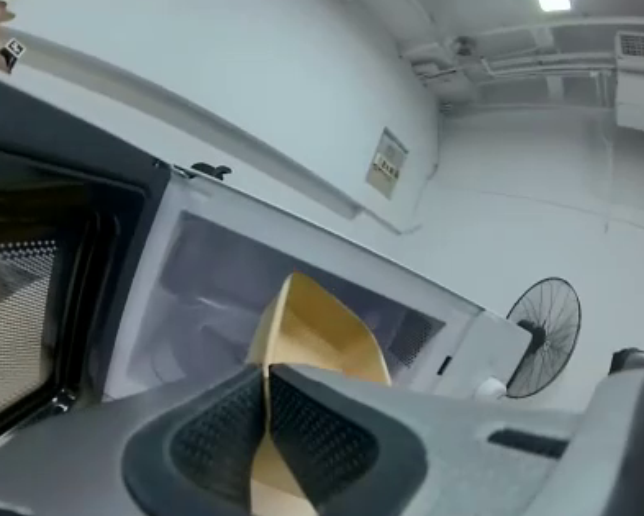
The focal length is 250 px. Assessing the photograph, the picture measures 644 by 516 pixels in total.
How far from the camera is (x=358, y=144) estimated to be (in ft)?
6.92

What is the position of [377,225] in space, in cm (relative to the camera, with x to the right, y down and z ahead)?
(60.3, -34.8, 268.2)

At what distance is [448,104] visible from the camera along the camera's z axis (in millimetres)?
2616

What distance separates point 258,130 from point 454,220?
6.935 ft

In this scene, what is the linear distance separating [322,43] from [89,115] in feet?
5.77

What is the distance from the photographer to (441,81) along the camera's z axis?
228.4 centimetres

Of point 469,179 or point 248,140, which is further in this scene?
point 469,179

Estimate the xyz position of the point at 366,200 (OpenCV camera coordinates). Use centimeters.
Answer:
(43.4, -54.7, 238.0)

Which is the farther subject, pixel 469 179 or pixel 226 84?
pixel 469 179

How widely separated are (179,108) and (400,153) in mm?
2115

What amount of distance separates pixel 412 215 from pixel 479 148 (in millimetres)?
1061

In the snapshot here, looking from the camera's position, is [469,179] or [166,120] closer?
[166,120]

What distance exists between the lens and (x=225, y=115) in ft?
4.47

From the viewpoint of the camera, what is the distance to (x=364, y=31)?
69.41 inches

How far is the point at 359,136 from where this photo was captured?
2087mm

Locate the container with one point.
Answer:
(331, 341)

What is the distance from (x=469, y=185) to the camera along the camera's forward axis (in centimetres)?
247.6

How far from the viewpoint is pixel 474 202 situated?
7.903 ft
